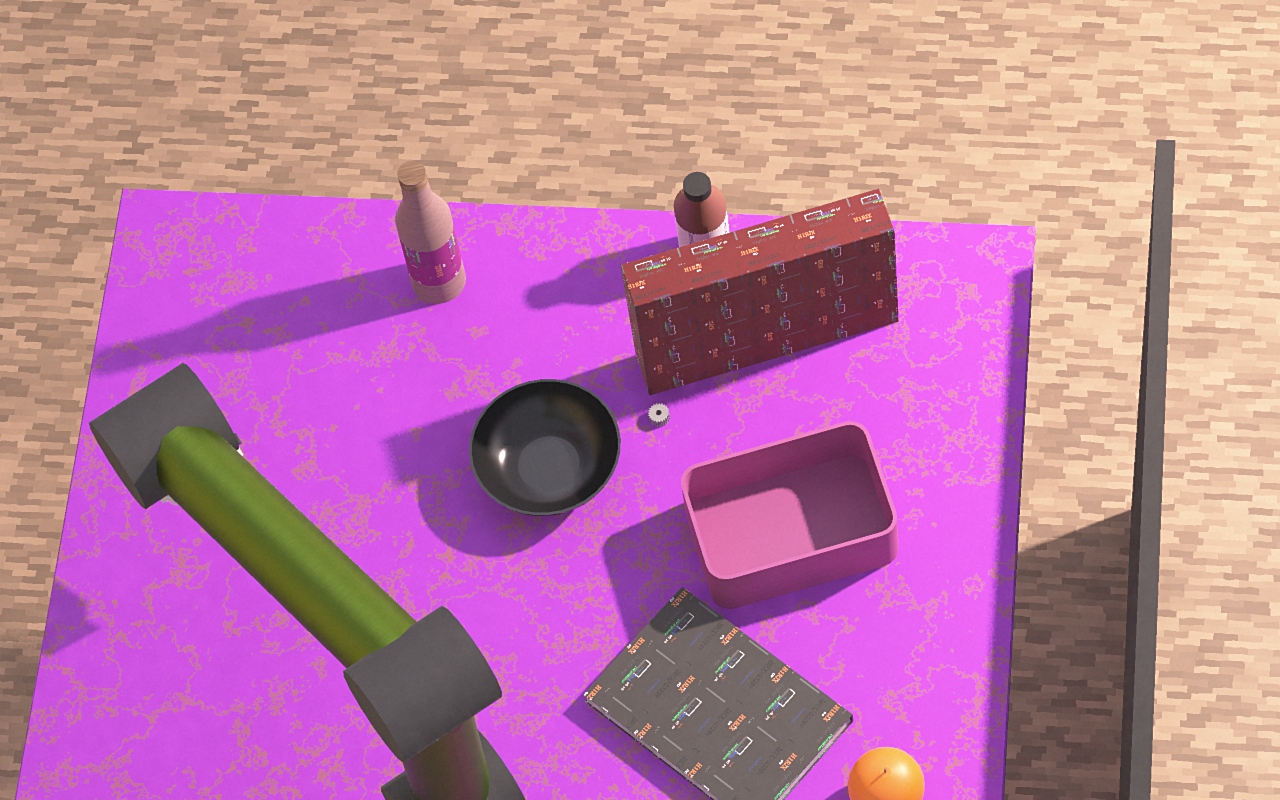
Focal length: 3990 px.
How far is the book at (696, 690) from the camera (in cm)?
426.3
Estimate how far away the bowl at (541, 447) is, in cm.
425.4
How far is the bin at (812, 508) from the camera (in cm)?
428.8
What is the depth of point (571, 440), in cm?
427.6
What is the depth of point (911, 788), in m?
4.001
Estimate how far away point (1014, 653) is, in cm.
490.6
